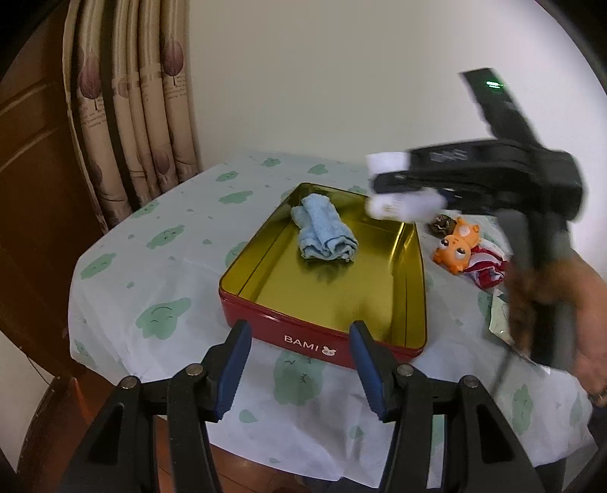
The scene depth at the point at [396, 355] is 155 mm.
Weighing the point at [370, 451] against the point at [188, 233] for camera distance, the nearer is the point at [370, 451].
Of the point at [189, 182] and the point at [298, 459], the one nearer the lens is the point at [298, 459].
The distance between the lens and the point at [437, 437] is 128 mm.
From the lens, the point at [278, 378] is about 176 mm away.
The distance of the point at [396, 355] from the point at [189, 182] is about 501 mm.
